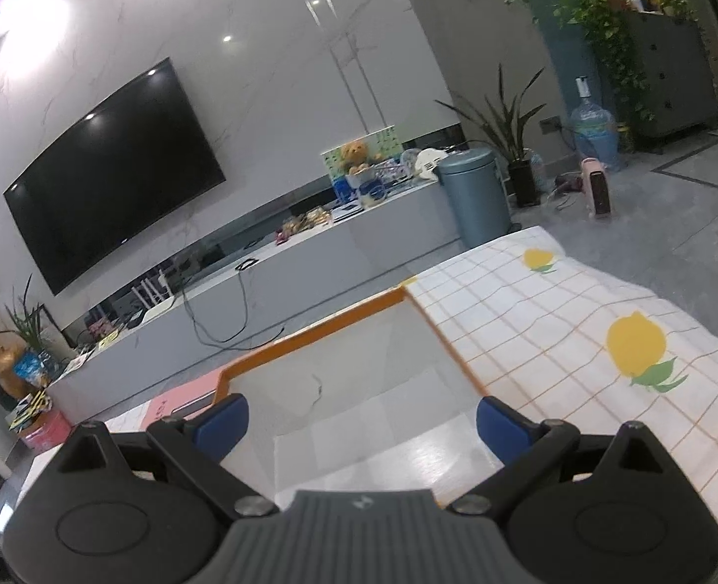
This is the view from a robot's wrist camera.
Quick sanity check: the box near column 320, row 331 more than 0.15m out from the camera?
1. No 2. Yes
2
